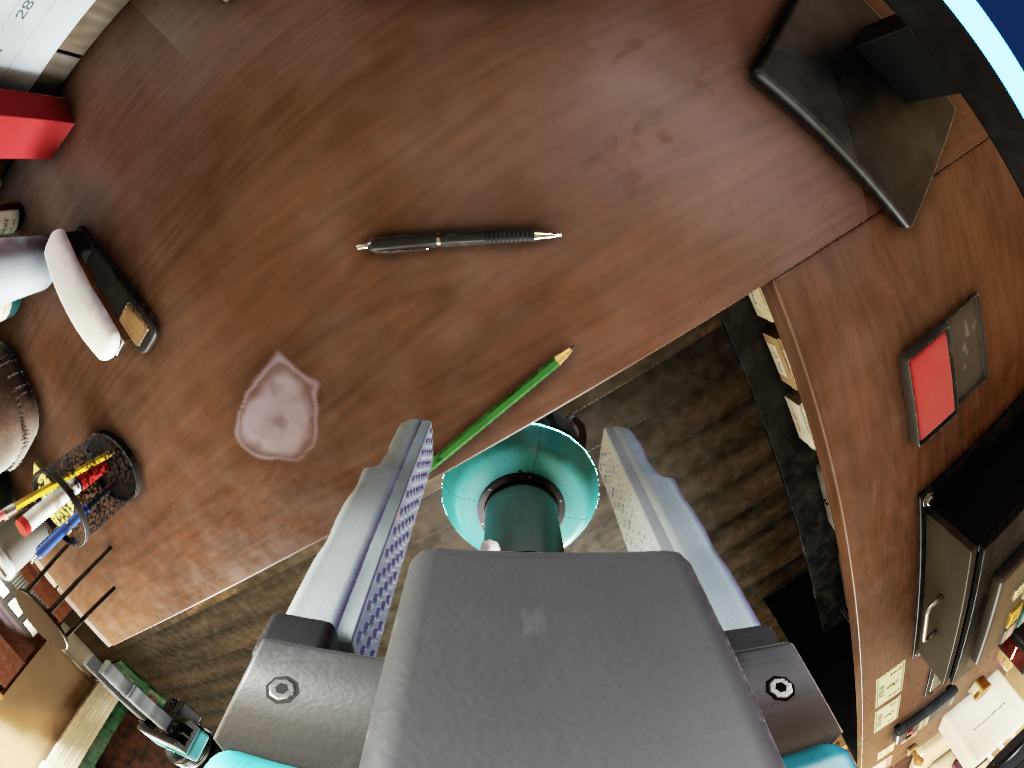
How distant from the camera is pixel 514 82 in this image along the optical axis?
0.28 m

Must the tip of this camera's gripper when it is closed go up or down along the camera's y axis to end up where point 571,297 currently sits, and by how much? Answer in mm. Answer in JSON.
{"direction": "up", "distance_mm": 83}

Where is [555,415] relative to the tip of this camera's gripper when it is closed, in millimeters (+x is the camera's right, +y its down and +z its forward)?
(106, 56, 993)

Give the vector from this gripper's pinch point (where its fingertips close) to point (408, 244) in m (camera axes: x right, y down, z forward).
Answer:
(-0.072, -0.116, 0.137)

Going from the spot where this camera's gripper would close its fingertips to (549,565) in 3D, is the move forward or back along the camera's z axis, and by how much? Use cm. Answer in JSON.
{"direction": "back", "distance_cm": 12.1}

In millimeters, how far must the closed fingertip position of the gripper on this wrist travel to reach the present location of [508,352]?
178

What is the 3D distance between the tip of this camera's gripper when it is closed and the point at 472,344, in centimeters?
18.0

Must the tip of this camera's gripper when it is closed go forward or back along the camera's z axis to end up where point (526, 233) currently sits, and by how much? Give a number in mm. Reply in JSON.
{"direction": "forward", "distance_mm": 137}

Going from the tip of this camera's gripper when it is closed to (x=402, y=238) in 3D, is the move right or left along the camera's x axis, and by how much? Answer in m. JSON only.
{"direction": "left", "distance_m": 0.076}

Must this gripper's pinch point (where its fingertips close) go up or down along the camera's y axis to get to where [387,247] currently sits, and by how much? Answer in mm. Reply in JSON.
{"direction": "up", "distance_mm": 115}

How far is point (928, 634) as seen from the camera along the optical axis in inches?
17.60

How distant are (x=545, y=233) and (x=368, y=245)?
0.399 ft

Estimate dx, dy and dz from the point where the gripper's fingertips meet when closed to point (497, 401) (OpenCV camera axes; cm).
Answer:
(-1.3, -0.9, 18.4)

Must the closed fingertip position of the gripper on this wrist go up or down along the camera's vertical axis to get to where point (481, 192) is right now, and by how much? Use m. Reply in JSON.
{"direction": "up", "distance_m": 0.153}

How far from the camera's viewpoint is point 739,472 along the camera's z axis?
144.8 centimetres

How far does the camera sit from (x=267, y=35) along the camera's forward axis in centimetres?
25.6

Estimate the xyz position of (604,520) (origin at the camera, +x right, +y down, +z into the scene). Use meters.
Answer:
(0.306, 0.452, 1.494)

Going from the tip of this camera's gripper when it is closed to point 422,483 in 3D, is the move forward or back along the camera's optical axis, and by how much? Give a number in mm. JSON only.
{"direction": "back", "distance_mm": 21}
